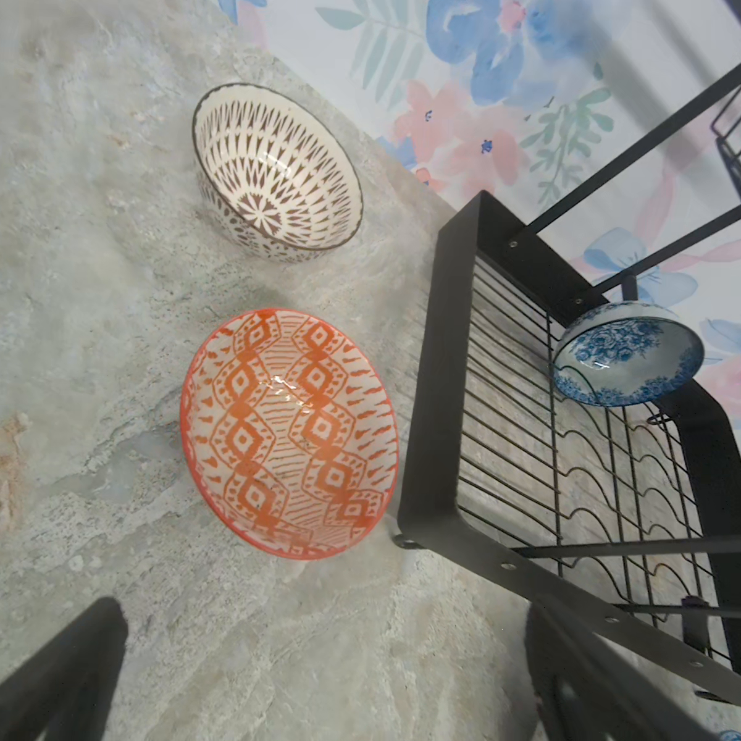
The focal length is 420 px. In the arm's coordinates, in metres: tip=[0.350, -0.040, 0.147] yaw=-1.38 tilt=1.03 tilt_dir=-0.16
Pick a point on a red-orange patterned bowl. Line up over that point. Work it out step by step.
Red-orange patterned bowl: pixel (288, 425)
Where the gripper would land: (180, 616)
Error right in the image ~ 0.046 m
Error up in the image ~ 0.095 m
Image right, in the arm's axes = (cos(yaw), sin(yaw)) = (cos(-1.38), sin(-1.38)) = (0.190, -0.982)
Image up, in the arm's axes = (-sin(yaw), cos(yaw)) = (0.982, 0.190)
Move = error right * image right + error up * image up = 0.046 * (0.190, -0.982) + 0.095 * (0.982, 0.190) = (0.102, -0.027) m
New position = tip + move = (0.350, -0.040) + (0.102, -0.027) = (0.452, -0.067) m
Distance to move = sqrt(0.102**2 + (-0.027)**2) = 0.106 m
Already lined up (within 0.02 m)? 0.106 >= 0.02, so no
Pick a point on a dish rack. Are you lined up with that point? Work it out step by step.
Dish rack: pixel (493, 498)
Where the gripper would land: (180, 616)
Error right in the image ~ 0.237 m
Error up in the image ~ 0.076 m
Image right, in the arm's axes = (cos(yaw), sin(yaw)) = (cos(-1.38), sin(-1.38)) = (0.190, -0.982)
Image up, in the arm's axes = (-sin(yaw), cos(yaw)) = (0.982, 0.190)
Move = error right * image right + error up * image up = 0.237 * (0.190, -0.982) + 0.076 * (0.982, 0.190) = (0.120, -0.218) m
New position = tip + move = (0.350, -0.040) + (0.120, -0.218) = (0.470, -0.258) m
Distance to move = sqrt(0.120**2 + (-0.218)**2) = 0.249 m
Lined up (within 0.02 m)? 0.249 >= 0.02, so no
